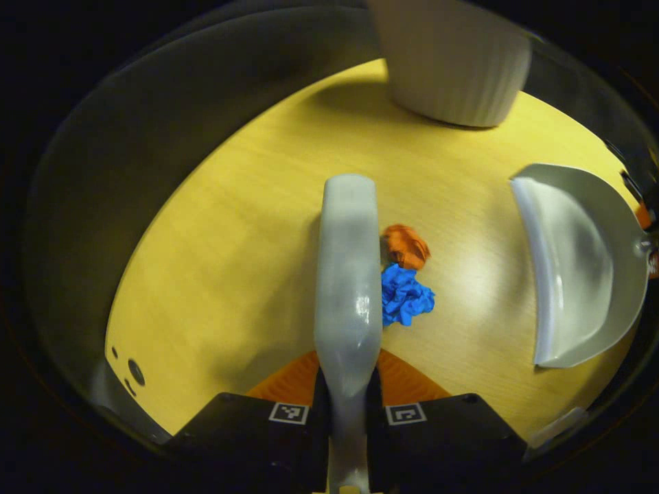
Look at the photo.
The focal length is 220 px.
estimated depth of point <500, 273>:
14.5 centimetres.
estimated depth of the orange paper wad located at <407, 245>:
15.5 centimetres.
estimated depth of the blue paper wad located at <406, 297>:
13.5 centimetres.
estimated depth of point <210, 372>:
16.4 centimetres.
estimated depth of the grey broom located at <348, 274>:
11.4 centimetres.
